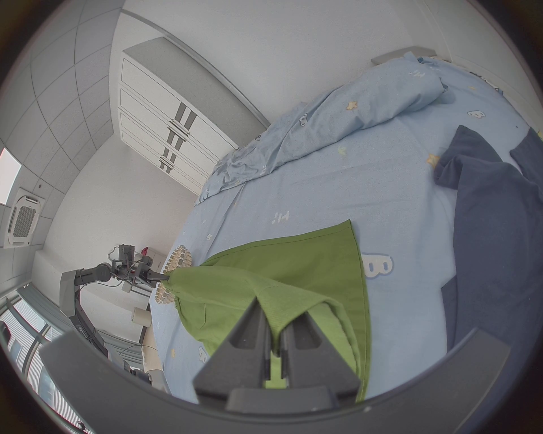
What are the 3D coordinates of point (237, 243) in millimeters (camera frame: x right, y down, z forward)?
(-100, 78, 428)

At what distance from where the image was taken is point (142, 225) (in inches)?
95.30

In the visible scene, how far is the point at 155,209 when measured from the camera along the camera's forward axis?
8.247 ft

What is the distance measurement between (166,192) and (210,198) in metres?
2.182

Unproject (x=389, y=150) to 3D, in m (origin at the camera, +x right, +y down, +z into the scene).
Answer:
(0.241, -0.137, 0.233)

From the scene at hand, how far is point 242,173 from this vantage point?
26.50 inches

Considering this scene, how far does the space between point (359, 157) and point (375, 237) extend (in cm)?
19.4

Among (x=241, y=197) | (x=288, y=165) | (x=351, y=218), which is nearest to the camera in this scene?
(x=351, y=218)

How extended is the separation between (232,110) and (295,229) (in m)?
1.437

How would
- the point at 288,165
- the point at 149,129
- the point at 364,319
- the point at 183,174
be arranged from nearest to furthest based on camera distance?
the point at 364,319 < the point at 288,165 < the point at 149,129 < the point at 183,174

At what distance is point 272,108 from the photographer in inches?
50.19

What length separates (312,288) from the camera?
0.203 meters

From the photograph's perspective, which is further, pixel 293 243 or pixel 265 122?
pixel 265 122

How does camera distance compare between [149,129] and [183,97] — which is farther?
[149,129]

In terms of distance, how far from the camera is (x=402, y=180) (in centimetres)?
18.9

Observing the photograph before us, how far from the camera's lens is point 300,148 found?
43.8cm

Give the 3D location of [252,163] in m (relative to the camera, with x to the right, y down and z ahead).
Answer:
(-0.080, -0.235, 0.613)

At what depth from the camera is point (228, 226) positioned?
1.744 feet

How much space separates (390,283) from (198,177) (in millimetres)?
2189

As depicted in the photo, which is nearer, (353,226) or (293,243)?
(353,226)

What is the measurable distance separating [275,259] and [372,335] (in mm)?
203

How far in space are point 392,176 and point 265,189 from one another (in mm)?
371

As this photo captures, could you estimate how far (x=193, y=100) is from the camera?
92.0cm
